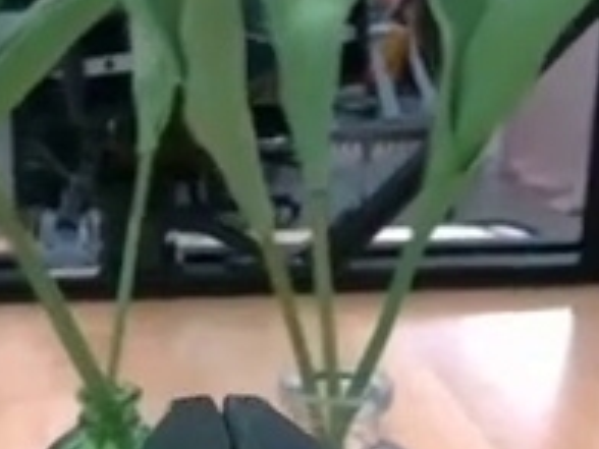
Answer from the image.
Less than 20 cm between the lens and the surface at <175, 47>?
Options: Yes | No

No

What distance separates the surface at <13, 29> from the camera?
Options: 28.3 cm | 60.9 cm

28.3 cm

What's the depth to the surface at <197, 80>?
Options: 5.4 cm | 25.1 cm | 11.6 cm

25.1 cm

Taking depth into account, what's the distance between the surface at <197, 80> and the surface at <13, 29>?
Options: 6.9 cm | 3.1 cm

6.9 cm

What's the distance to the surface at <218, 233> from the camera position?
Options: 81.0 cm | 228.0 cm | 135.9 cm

81.0 cm

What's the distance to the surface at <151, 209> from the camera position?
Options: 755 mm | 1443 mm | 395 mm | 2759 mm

755 mm

